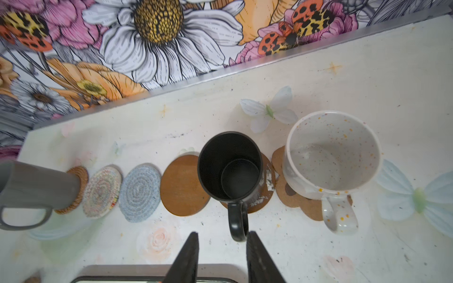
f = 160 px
### Is the fingertip distance to the paw-shaped coaster at (308, 208) shorter than 300 millimeters?
yes

### How far forward, along the gripper's axis, is the brown disc at (265, 199) from the tips of the jaws? (Unit: millimetres)
The gripper's remaining advance to be level with the brown disc at (265, 199) is 132 millimeters.

### What's the camera depth reading for the black mug at (230, 166)? (Unit: millimetres)
From the look of it, the black mug at (230, 166) is 280 millimeters from the camera.

